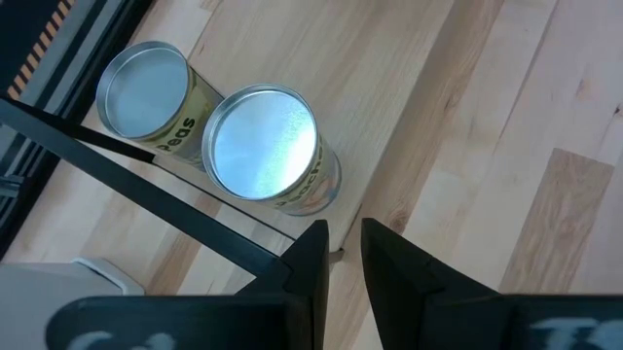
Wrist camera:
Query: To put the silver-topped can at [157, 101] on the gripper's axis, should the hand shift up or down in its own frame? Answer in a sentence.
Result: It's up.
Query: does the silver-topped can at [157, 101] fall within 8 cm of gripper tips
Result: No
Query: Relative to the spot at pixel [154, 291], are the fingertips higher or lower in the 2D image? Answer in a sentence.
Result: In the 2D image, the fingertips appear higher than the spot at pixel [154, 291].
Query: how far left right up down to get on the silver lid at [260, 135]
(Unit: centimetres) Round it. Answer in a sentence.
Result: Jog 4 cm left and 2 cm up.
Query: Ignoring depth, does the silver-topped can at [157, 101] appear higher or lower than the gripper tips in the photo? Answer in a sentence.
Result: The silver-topped can at [157, 101] is higher in the photo.
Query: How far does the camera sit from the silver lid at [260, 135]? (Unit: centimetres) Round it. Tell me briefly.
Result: 18 cm, roughly.
